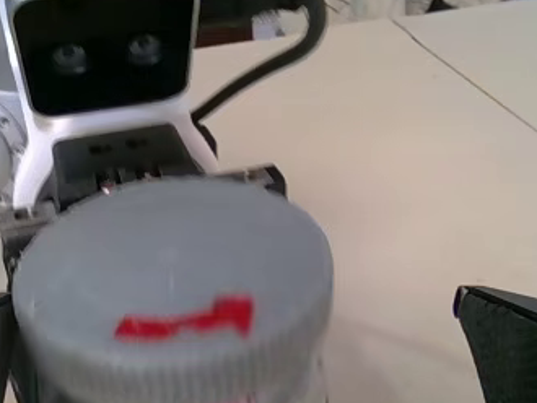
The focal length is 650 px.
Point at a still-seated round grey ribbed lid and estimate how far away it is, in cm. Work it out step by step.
Pixel: (173, 294)
Opposite edges: (13, 294), (331, 294)
Size in the image = 331 - 13 = 318 px
Physical size ≈ 4.4 cm
Depth = focal length * physical size / size in the image = 650 * 4.4 / 318 = 9.0 cm
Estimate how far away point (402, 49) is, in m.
0.595
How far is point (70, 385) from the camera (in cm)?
8.2
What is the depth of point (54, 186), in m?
0.173
